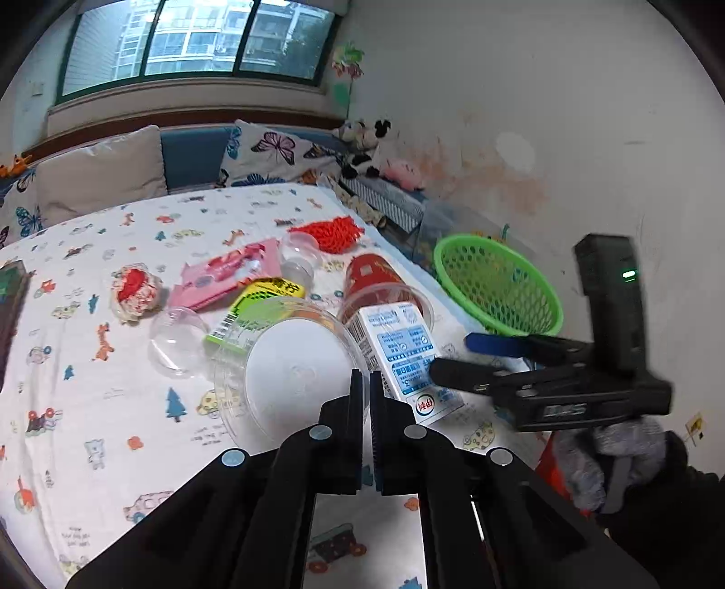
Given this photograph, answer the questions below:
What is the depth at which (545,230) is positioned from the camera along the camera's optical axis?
88.4cm

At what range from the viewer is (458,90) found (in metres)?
0.950

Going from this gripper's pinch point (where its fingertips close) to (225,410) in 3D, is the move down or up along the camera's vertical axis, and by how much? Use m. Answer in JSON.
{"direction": "down", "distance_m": 0.020}

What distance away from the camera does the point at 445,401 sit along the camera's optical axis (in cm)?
21.0

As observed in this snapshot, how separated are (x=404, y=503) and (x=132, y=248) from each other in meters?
0.446

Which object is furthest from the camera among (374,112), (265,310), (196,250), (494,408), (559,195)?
(374,112)

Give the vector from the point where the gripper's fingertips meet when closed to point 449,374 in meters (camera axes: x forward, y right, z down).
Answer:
(0.025, 0.052, 0.004)

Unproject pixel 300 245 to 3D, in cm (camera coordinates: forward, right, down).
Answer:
(38.6, -8.7, -9.0)

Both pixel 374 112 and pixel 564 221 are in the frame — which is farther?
pixel 374 112

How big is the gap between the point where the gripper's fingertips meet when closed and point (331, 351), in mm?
21

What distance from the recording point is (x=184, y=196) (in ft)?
1.450

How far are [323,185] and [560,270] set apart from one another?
105.5cm

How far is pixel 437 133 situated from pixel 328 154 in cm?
54.6

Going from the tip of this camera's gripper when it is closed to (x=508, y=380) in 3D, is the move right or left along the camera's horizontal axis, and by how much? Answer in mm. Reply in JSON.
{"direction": "right", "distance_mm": 75}

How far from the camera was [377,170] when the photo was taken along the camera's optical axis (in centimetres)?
125.8

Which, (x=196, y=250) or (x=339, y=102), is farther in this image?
(x=339, y=102)

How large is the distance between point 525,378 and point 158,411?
0.836ft

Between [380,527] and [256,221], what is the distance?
17.70 inches

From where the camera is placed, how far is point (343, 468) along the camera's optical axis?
0.228 feet

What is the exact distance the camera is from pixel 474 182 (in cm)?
107.1

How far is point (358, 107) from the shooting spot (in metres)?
1.426

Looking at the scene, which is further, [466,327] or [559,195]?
[559,195]

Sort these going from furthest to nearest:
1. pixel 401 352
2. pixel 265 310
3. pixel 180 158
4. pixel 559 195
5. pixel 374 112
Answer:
pixel 374 112 → pixel 180 158 → pixel 559 195 → pixel 401 352 → pixel 265 310

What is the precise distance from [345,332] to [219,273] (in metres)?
0.178

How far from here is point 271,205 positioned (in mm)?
488

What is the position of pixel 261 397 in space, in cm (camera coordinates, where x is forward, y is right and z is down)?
(12.8, -5.0, 4.4)

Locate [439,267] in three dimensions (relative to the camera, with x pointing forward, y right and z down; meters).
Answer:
(0.425, 0.123, -0.064)
